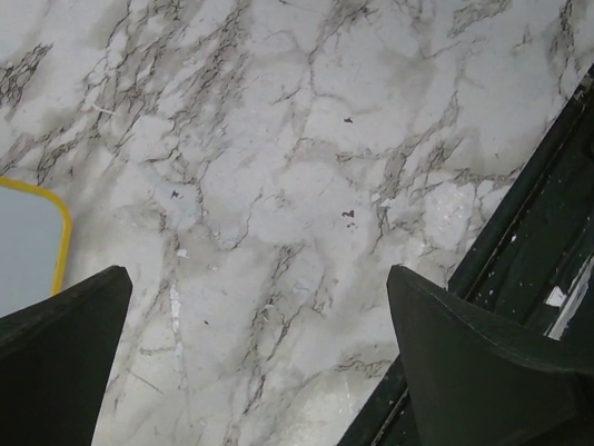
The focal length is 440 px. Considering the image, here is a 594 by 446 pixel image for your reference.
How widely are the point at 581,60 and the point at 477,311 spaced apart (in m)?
0.389

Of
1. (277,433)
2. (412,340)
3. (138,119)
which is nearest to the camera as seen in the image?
(412,340)

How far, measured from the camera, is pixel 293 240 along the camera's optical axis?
33.9 centimetres

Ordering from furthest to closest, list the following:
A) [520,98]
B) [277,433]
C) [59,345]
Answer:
[520,98]
[277,433]
[59,345]

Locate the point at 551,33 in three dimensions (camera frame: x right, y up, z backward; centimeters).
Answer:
(22.5, 16.8, -39.2)

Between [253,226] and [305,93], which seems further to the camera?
[305,93]

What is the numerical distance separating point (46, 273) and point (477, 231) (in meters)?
0.322

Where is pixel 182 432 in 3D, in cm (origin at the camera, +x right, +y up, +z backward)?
(-8.1, -14.9, -30.7)

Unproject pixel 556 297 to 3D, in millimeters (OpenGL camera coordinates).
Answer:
(203, -58, -347)

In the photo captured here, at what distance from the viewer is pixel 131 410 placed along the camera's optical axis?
306 mm

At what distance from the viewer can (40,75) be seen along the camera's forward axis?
0.348m

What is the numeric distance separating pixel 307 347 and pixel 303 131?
0.170 m

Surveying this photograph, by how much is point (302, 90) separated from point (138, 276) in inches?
7.83

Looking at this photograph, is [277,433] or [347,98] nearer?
[277,433]

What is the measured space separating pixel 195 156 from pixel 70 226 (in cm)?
10.6

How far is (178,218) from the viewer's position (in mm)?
335

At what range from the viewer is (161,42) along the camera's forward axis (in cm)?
36.2

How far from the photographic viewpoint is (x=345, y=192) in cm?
34.9

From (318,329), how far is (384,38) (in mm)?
252

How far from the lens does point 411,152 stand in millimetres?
360

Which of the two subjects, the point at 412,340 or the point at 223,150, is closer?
the point at 412,340

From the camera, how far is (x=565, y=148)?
0.373 m

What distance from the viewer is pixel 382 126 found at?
0.363 meters
